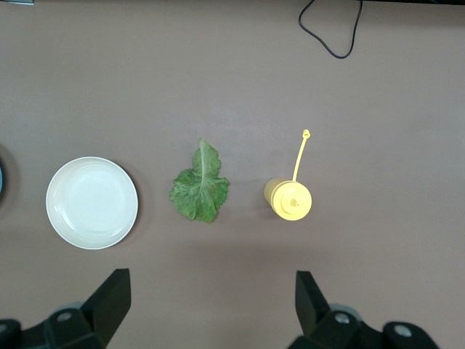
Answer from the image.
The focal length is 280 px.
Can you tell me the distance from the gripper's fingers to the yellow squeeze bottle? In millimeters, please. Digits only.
292
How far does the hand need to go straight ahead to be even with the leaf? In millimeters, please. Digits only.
433
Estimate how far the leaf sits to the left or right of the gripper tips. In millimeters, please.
left by 62
